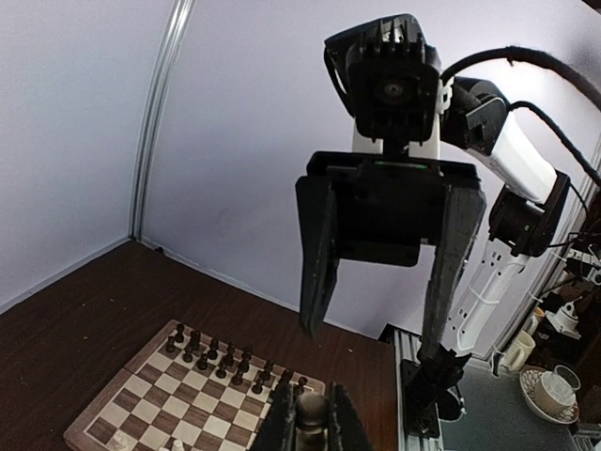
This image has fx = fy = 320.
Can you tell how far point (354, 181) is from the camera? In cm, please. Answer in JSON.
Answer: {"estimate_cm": 16.6}
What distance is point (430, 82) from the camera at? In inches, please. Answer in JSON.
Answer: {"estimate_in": 4.1}
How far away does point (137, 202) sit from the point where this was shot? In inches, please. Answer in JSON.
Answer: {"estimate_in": 29.3}
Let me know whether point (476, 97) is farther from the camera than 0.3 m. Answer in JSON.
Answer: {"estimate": false}
